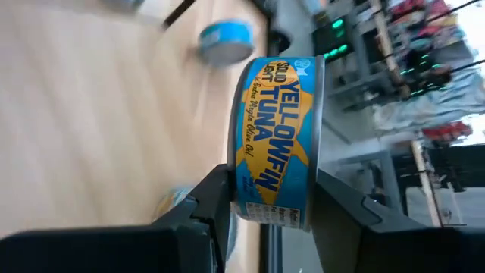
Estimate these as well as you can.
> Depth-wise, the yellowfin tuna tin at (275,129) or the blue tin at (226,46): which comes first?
yellowfin tuna tin
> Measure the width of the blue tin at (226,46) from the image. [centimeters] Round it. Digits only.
8
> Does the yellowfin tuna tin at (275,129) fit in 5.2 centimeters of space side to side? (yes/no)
yes
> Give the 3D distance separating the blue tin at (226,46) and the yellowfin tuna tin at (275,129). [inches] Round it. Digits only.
13
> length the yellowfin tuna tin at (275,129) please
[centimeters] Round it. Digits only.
7
